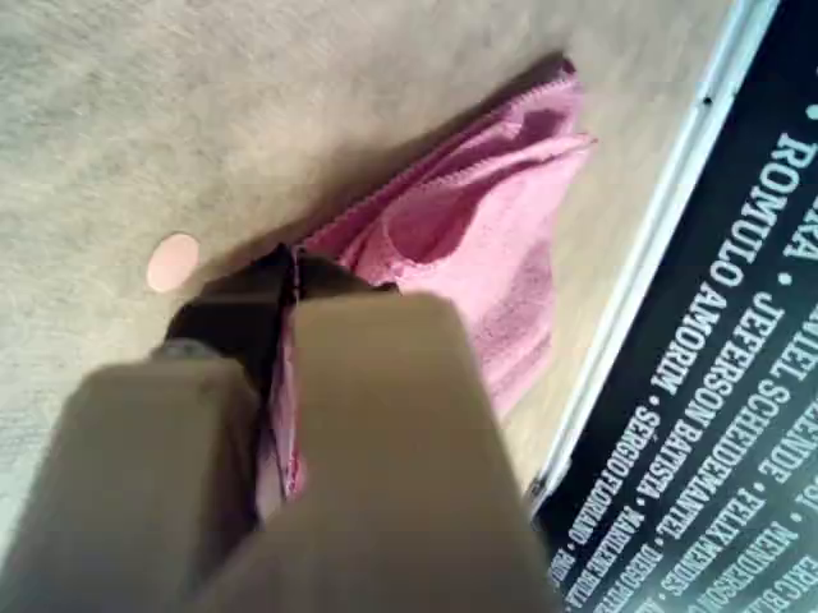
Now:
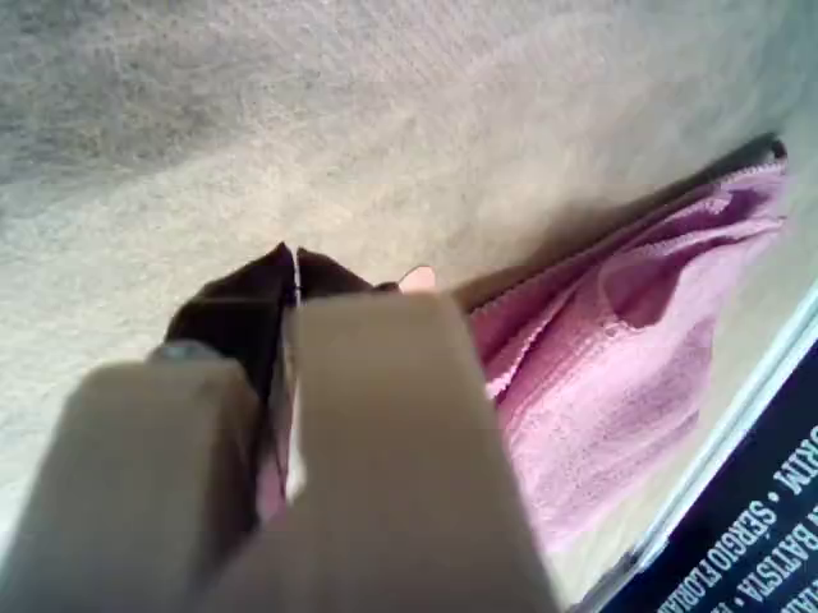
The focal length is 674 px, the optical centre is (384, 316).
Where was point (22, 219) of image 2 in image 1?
out of view
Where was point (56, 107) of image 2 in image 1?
out of view
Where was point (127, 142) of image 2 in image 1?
out of view
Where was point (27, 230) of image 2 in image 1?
out of view
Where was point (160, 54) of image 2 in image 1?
out of view
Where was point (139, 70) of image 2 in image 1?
out of view
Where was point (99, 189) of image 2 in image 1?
out of view
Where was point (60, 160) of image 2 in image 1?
out of view
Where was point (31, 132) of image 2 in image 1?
out of view
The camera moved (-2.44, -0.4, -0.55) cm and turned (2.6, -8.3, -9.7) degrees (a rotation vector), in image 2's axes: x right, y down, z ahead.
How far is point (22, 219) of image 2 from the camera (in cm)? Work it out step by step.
Same point in image 1: out of view, so can't triangulate
Depth ≈ 7.4 cm
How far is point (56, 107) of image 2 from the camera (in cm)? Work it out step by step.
Same point in image 1: out of view, so can't triangulate
Depth ≈ 6.9 cm
